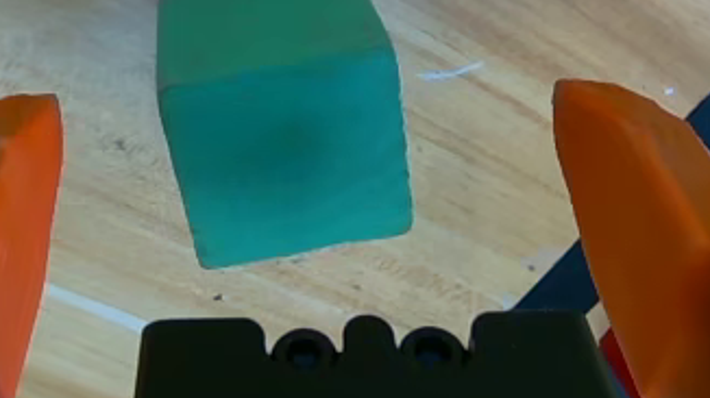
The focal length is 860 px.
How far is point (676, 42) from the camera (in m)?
0.19
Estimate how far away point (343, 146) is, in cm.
14.8
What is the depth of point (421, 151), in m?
0.20
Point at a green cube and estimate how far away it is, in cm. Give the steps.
Location: (275, 64)
Opposite edges: (166, 134), (400, 90)
Apparent size = √((400 − 166)² + (134 − 90)²) = 238 px
Real size ≈ 4.0 cm
Depth = focal length × real size / apparent size = 860 × 4.0 / 238 = 14.5 cm
